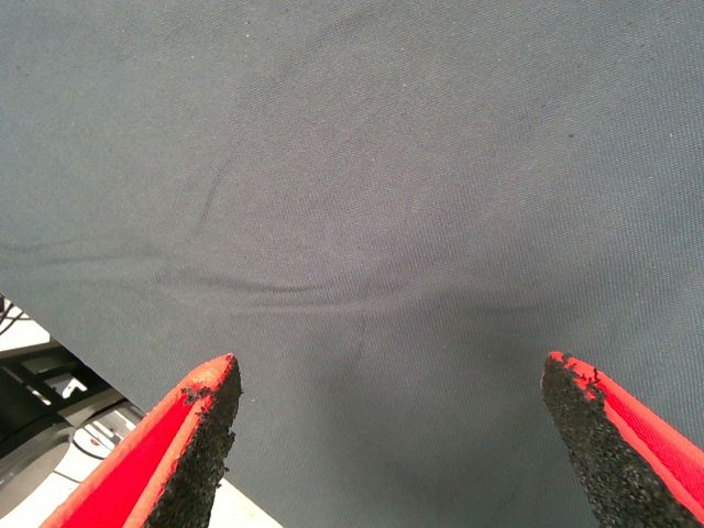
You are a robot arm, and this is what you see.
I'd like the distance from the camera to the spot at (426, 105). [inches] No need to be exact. 6 in
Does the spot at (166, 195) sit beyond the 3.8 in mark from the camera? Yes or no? Yes
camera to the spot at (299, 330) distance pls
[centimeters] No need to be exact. 16 cm
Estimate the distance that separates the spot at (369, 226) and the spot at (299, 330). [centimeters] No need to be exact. 5 cm
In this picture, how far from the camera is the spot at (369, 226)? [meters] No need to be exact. 0.15 m
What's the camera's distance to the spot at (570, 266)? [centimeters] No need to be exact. 15 cm
